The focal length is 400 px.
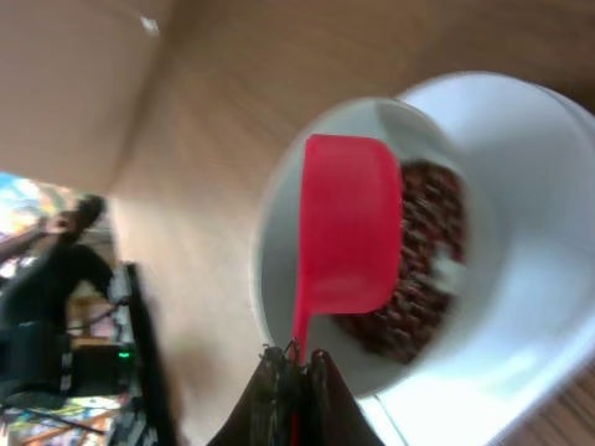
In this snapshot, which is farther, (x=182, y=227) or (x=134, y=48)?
(x=134, y=48)

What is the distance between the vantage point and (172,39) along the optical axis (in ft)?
2.452

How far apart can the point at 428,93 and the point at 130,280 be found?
564mm

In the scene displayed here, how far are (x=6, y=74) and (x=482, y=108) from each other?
2.932 ft

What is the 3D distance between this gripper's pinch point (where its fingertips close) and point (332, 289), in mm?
20

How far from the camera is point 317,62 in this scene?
0.353 meters

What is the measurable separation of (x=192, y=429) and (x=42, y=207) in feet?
8.061

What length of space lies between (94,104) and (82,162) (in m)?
0.139

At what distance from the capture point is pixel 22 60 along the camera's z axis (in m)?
0.759

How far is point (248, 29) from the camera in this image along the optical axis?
1.585 ft

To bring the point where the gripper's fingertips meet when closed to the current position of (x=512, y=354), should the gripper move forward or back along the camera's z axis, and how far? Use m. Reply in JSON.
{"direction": "forward", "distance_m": 0.052}

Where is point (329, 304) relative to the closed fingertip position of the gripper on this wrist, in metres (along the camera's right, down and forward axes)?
(0.007, -0.014, 0.006)

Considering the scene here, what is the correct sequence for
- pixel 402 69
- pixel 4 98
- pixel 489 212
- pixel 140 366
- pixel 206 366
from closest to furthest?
pixel 489 212, pixel 402 69, pixel 206 366, pixel 140 366, pixel 4 98

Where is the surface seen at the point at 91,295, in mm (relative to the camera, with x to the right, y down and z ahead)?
(-905, 318, 1773)

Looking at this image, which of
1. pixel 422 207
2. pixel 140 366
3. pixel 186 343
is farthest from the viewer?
pixel 140 366

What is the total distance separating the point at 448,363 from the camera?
0.164m

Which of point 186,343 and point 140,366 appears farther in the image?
point 140,366

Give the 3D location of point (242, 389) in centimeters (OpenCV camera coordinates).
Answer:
(-4.8, 14.5, 35.1)

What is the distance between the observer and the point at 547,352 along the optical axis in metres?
0.141

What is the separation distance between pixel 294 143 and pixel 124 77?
0.648 meters

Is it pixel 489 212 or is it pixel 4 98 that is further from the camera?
pixel 4 98

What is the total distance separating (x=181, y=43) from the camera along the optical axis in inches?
27.40

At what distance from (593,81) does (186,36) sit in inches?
25.67

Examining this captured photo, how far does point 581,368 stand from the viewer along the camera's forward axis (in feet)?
0.522

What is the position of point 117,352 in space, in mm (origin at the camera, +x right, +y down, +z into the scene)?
(-225, 162, 504)

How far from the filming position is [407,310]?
6.91 inches

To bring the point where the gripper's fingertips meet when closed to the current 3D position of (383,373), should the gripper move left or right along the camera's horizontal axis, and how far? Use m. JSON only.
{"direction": "right", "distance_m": 0.034}
